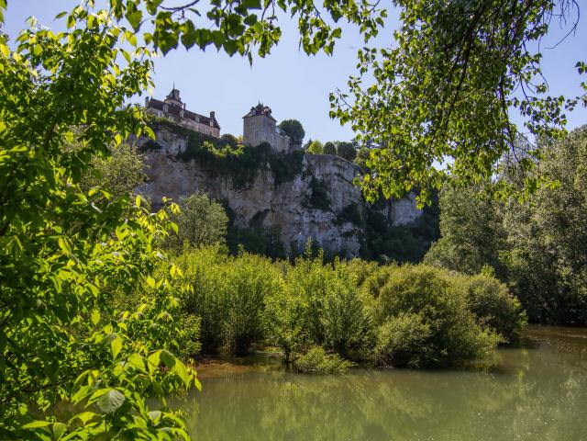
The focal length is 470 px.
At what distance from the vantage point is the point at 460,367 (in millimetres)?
14758

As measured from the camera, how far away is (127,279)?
344cm

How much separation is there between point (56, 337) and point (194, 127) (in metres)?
65.5

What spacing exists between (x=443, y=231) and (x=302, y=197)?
2673 cm

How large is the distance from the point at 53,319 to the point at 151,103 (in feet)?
198

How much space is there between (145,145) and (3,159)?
49268 millimetres

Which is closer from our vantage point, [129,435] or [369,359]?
[129,435]

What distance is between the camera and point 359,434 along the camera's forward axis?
8.77 meters

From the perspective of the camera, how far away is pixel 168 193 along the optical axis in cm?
5069

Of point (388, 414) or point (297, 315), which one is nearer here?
point (388, 414)

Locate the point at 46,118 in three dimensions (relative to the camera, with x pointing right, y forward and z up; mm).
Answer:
(-1526, 2920, 631)

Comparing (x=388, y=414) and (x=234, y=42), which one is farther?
(x=388, y=414)

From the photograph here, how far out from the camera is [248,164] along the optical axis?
187ft

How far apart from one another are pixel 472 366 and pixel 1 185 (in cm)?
1551

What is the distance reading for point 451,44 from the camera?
4730 millimetres

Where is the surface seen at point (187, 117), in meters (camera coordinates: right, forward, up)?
(-14.64, 65.38, 14.26)

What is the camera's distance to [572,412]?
10.1m

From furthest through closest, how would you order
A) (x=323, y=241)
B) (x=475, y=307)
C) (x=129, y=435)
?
(x=323, y=241) → (x=475, y=307) → (x=129, y=435)

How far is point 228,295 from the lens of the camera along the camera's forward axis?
15.4 m

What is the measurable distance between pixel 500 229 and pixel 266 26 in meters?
33.6

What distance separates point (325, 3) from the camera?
3473 millimetres

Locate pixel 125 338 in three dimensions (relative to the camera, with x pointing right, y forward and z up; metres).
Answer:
(-1.21, 3.39, -0.84)

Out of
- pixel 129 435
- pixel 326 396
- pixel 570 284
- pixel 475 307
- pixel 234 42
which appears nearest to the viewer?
pixel 129 435
